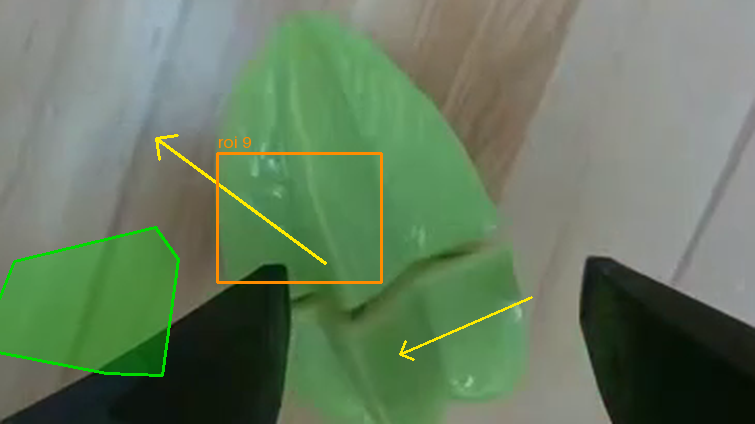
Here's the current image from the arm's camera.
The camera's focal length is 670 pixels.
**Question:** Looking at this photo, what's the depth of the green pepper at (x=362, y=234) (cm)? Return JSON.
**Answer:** {"estimate_cm": 11.2}

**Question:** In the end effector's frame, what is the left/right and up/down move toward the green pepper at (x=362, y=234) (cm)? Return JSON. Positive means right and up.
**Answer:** {"right_cm": -1.1, "up_cm": 0.8}

